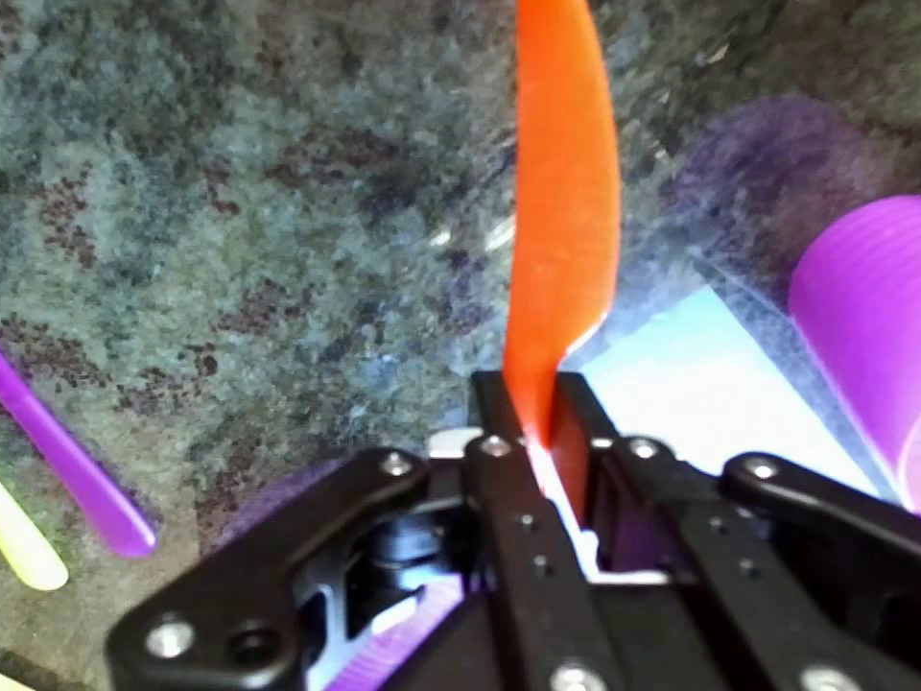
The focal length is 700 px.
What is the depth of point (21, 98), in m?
0.205
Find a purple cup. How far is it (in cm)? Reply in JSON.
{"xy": [862, 317], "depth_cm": 19.2}
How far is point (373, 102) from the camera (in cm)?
20.6
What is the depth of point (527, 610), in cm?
7.9
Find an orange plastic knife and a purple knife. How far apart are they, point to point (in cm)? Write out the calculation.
Orange plastic knife: at (564, 173), depth ≈ 14.6 cm
Purple knife: at (4, 380), depth ≈ 25.5 cm
Offset across the image ≈ 18.3 cm
Depth offset = 25.5 - 14.6 = 10.9 cm
Distance = sqrt(offset across the image^2 + depth offset^2) = sqrt(18.3^2 + 10.9^2) = 21.3 cm
